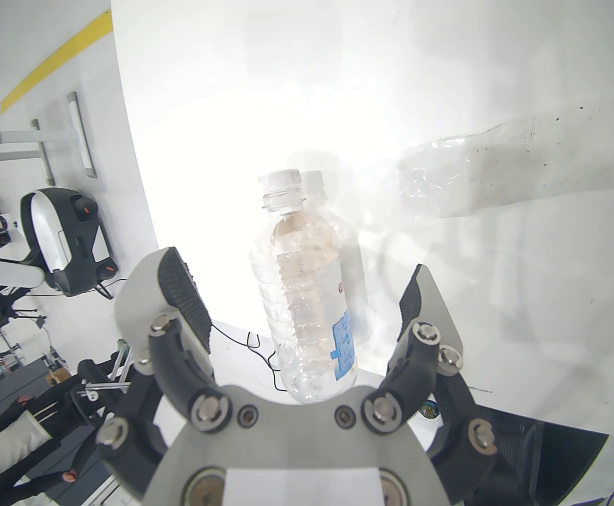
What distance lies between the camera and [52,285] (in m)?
1.368

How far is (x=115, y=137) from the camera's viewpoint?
1.138m

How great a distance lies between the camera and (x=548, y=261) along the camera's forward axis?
14.7cm

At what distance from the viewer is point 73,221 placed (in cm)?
129.6

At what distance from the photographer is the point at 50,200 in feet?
4.002

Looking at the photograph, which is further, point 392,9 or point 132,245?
point 132,245

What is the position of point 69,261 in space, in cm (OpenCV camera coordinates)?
(-137.9, 4.0, 129.5)

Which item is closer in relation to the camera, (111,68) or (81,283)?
(111,68)

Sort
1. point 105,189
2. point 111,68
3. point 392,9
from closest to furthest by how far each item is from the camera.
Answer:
point 392,9
point 111,68
point 105,189

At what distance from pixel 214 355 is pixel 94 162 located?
135.9 centimetres

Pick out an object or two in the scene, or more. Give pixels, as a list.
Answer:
- crumpled clear plastic sheet (480,178)
- clear plastic bottle (307,291)

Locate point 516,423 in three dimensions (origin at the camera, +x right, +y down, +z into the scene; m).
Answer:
(0.543, 0.421, 0.512)

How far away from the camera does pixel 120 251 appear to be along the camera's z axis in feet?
4.871

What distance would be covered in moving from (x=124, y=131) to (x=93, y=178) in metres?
0.464

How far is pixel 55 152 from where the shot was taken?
1.415 metres

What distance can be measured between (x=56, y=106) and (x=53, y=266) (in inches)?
39.05

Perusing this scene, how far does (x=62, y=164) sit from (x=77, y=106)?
19.19 inches

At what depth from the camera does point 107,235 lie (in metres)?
1.489
